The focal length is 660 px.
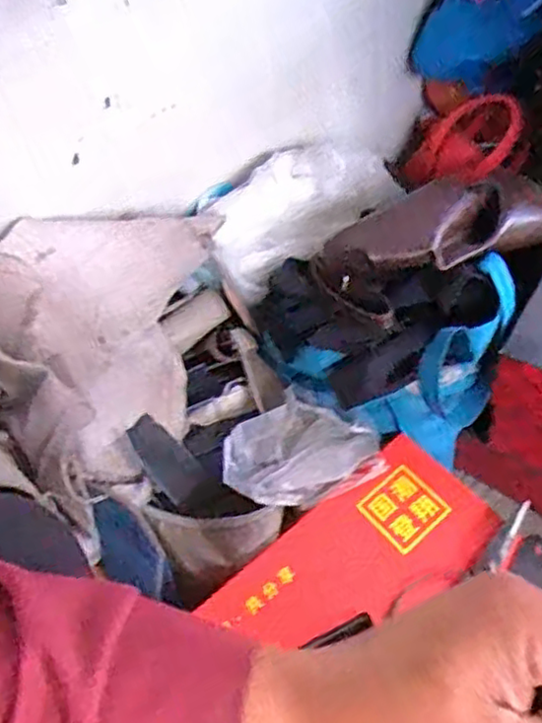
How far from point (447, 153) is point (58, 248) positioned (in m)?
0.483

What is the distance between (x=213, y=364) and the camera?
2.251 feet

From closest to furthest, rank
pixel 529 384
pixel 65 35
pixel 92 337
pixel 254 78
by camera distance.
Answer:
pixel 65 35, pixel 529 384, pixel 92 337, pixel 254 78

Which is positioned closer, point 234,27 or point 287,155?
point 234,27

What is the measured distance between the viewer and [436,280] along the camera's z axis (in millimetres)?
580

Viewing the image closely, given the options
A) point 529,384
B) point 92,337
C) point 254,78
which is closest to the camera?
point 529,384

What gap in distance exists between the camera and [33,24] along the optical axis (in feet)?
1.438

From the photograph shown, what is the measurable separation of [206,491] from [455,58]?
58.2 centimetres

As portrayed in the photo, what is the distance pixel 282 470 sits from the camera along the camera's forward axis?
0.600 meters

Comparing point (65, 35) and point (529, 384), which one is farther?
point (529, 384)

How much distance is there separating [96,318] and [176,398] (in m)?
0.109

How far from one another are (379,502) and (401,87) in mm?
513

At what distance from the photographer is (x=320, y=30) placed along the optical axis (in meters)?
0.696

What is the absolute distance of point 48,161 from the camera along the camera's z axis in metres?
0.567

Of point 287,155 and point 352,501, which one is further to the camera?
point 287,155

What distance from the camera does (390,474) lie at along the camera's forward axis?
604 millimetres

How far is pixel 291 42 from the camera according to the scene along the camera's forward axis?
694mm

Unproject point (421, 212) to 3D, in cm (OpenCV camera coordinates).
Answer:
(13.8, -13.7, 58.8)

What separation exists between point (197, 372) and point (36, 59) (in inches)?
12.96

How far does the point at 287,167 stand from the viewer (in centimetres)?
69.3

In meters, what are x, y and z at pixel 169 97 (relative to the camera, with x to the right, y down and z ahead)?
(-0.098, -0.256, 0.620)

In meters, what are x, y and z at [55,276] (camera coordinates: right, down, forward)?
(-0.183, -0.074, 0.570)

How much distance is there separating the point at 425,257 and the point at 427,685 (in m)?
0.416
